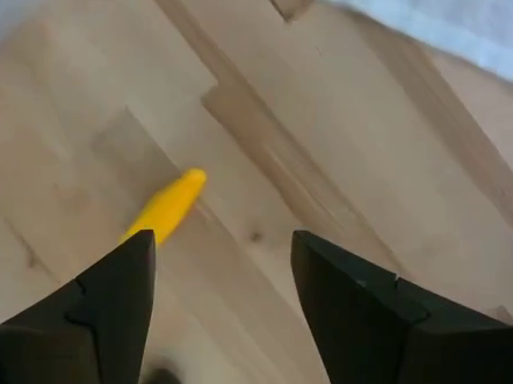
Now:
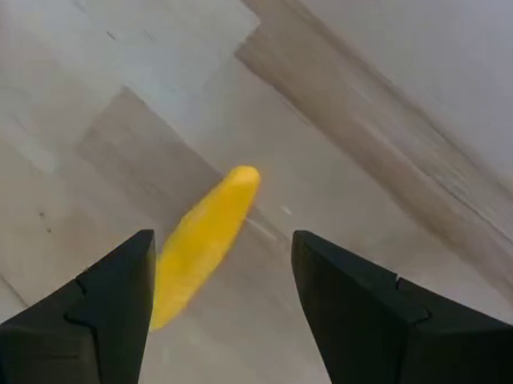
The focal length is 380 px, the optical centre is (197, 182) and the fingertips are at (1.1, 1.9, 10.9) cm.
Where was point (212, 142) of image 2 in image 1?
[177, 149]
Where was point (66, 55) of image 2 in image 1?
[90, 81]
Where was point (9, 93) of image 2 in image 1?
[45, 102]
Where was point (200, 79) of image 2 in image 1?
[175, 110]
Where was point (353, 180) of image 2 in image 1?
[260, 184]
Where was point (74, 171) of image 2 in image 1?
[85, 161]
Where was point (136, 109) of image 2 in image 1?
[132, 123]
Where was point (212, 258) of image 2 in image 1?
[169, 226]
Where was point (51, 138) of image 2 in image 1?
[71, 136]
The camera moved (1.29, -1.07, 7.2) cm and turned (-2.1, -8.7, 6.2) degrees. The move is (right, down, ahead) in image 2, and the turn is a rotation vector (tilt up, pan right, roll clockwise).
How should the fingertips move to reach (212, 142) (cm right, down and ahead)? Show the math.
Match in image 1: (177, 149)
Lens distortion: small
Corrected for the turn = (177, 149) rotated by (2.1, 8.7, -6.2) degrees = (231, 134)
Disparity in x = 231 − 212 = 19 px
Pixels from centre = 231 − 197 = 34 px
Depth = (focal length × move right − pixels from centre × move ahead) / disparity = (380 × 1.29 − 34 × 7.2) / 19 = (490.2 − 244.8) / 19 = 245.4 / 19 = 12.9 cm
Right of the camera = (x − centre x) × depth / focal length = (212 − 197) × 12.9 / 380 = 0.5 cm
Down from the camera = (y − centre y) × depth / focal length = (142 − 182) × 12.9 / 380 = -1.4 cm
From the fingertips = (right, down, depth) − fingertips = (0.5, -1.4, 12.9) − (1.1, 1.9, 10.9) = (-0.6, -3.3, 2.0) cm
Would the fingertips close on that exact spot? no
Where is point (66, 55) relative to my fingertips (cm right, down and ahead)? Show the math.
Match in image 1: (90, 81)
Lens distortion: small
Corrected for the turn = (90, 81) rotated by (2.1, 8.7, -6.2) degrees = (139, 78)
Disparity in x = 139 − 66 = 73 px
Pixels from centre = 139 − 197 = -58 px
Depth = (focal length × move right − pixels from centre × move ahead) / disparity = (380 × 1.29 − (-58) × 7.2) / 73 = (490.2 − (-417.6)) / 73 = 907.8 / 73 = 12.4 cm
Right of the camera = (x − centre x) × depth / focal length = (66 − 197) × 12.4 / 380 = -4.3 cm
Down from the camera = (y − centre y) × depth / focal length = (55 − 182) × 12.4 / 380 = -4.1 cm
From the fingertips = (right, down, depth) − fingertips = (-4.3, -4.1, 12.4) − (1.1, 1.9, 10.9) = (-5.4, -6.0, 1.5) cm
Would the fingertips close on that exact spot? no
